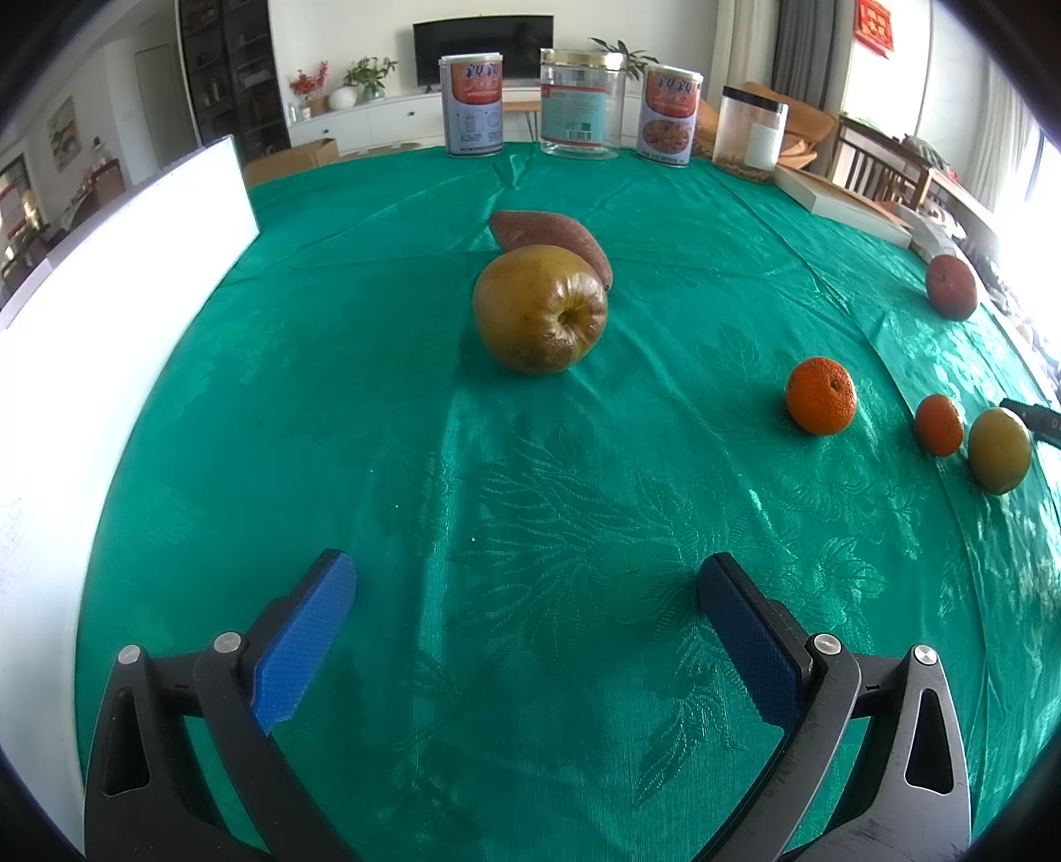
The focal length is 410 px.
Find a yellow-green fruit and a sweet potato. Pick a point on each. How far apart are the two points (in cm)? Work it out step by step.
Yellow-green fruit: pixel (539, 304), depth ≈ 12.4 cm
Sweet potato: pixel (514, 229), depth ≈ 17.5 cm
Gap in the image plane ≈ 5.7 cm
Depth gap = 17.5 - 12.4 = 5.1 cm
Straight-line distance = sqrt(gap in the image plane^2 + depth gap^2) = sqrt(5.7^2 + 5.1^2) = 7.6 cm
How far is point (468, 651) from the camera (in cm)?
9.7
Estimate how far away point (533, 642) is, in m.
0.10
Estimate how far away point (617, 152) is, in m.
0.35
